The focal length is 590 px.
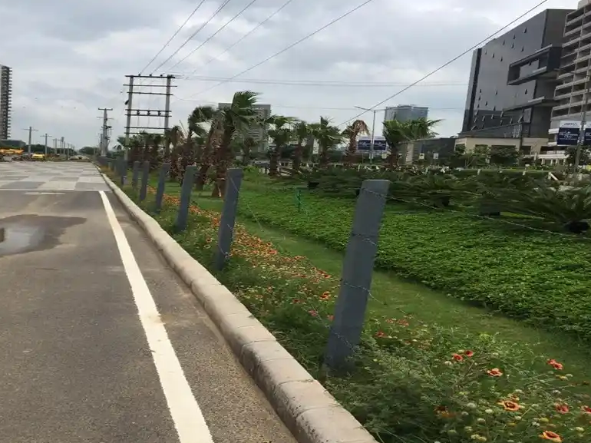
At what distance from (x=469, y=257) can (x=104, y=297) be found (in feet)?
16.9

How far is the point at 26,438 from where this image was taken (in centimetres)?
320

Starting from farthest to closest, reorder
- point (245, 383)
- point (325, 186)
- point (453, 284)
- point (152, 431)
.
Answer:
1. point (325, 186)
2. point (453, 284)
3. point (245, 383)
4. point (152, 431)

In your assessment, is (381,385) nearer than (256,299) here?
Yes

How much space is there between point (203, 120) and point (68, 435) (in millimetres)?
27895

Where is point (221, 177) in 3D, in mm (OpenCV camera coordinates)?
(-2761, -1630, 22022)

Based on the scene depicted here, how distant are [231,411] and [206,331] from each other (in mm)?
1792

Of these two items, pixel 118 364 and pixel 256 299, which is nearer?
pixel 118 364

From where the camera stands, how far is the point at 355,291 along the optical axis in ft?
13.7

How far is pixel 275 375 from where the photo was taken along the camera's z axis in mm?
3995

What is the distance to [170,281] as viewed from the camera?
765cm

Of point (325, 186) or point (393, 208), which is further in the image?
point (325, 186)

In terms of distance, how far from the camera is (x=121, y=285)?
716 centimetres

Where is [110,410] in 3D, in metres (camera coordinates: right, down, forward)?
(-1.13, 1.15, 3.61)

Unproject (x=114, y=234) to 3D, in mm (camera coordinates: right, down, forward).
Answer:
(-3687, 266, 12037)

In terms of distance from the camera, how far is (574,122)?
59.8m

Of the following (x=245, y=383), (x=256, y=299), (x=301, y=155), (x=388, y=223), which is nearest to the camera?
(x=245, y=383)

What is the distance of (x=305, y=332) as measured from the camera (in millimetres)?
4983

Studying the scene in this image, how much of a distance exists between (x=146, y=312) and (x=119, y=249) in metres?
4.48

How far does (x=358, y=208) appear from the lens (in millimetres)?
4146

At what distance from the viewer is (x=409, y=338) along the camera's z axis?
16.1 ft

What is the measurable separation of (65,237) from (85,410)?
8.16 m

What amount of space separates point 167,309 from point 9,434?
2935 mm
